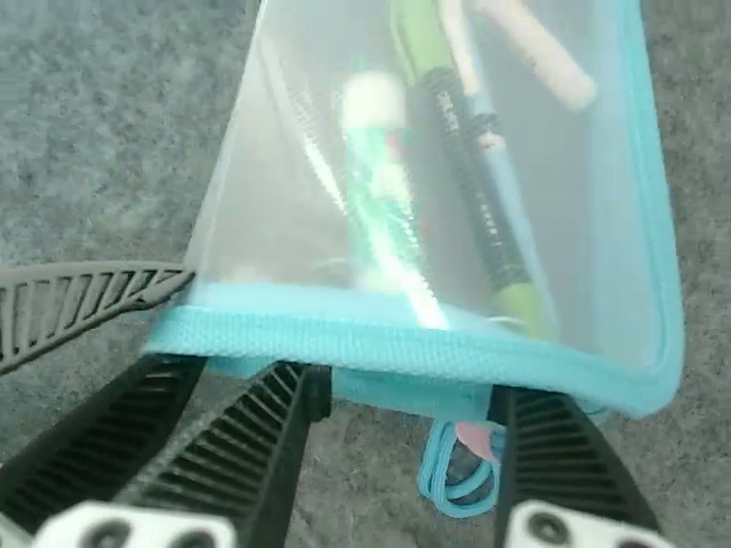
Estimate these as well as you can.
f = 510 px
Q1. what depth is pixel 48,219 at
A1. 0.22 meters.

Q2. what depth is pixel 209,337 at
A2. 0.14 meters.

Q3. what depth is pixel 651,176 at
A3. 0.18 meters.

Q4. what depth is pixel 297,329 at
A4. 0.11 meters.

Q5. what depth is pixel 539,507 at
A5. 0.07 meters.

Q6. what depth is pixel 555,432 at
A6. 0.09 meters.

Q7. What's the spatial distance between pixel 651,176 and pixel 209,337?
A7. 0.15 meters.

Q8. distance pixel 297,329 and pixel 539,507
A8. 0.06 meters.

